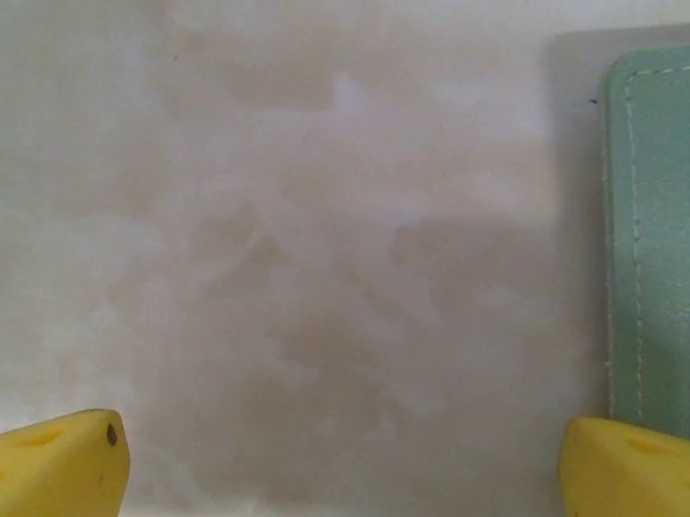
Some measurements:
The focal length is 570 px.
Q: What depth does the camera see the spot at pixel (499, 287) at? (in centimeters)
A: Roughly 9.7 cm from the viewpoint.
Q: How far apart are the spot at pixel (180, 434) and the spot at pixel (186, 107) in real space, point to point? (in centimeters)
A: About 6.2 cm.
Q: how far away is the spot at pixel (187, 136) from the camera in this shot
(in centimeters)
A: Depth: 10.2 cm.
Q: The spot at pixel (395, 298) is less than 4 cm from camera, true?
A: No.
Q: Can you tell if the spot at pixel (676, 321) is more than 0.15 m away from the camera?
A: No.
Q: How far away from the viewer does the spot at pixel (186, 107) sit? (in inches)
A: The spot at pixel (186, 107) sits about 4.0 in away.
